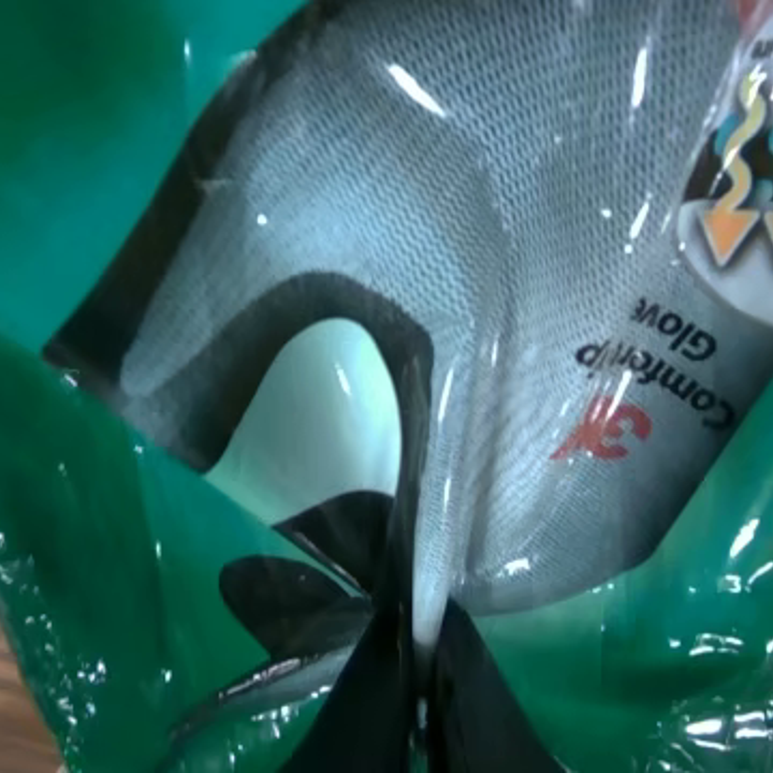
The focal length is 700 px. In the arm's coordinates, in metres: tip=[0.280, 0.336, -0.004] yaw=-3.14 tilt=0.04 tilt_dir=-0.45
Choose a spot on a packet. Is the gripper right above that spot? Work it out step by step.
Packet: at (464, 323)
Spot straight below the gripper: (423, 613)
Gap right in the image ≈ 0.005 m
Gap up in the image ≈ 0.043 m
Image right, in the arm's axes = (cos(yaw), sin(yaw)) = (cos(-3.14), sin(-3.14)) = (-1.000, -0.002)
Image up, in the arm's axes = (-sin(yaw), cos(yaw)) = (0.002, -1.000)
Move = gap right · image right + gap up · image up = 0.005 · (-1.000, -0.002) + 0.043 · (0.002, -1.000) = (-0.005, -0.043) m
Target = tip + move = (0.280, 0.336) + (-0.005, -0.043) = (0.275, 0.293) m
Length of the move = √((-0.005)² + (-0.043)²) = 0.043 m
Lined up (within 0.02 m)? 0.043 ≥ 0.02, so no
